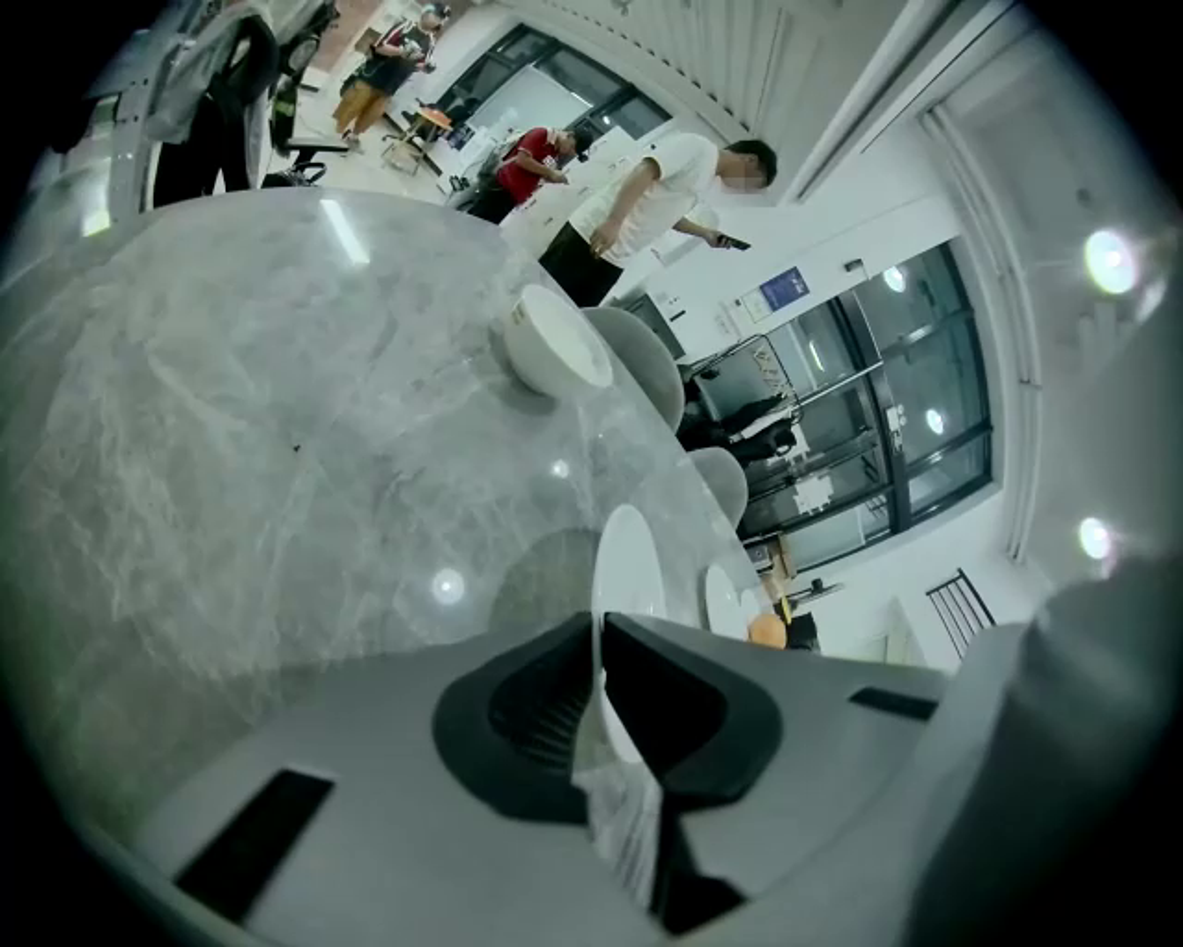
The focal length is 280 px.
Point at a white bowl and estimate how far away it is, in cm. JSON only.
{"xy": [551, 346], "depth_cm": 17.1}
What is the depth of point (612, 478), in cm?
26.0
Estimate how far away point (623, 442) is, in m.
0.315
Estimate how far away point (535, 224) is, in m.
2.085
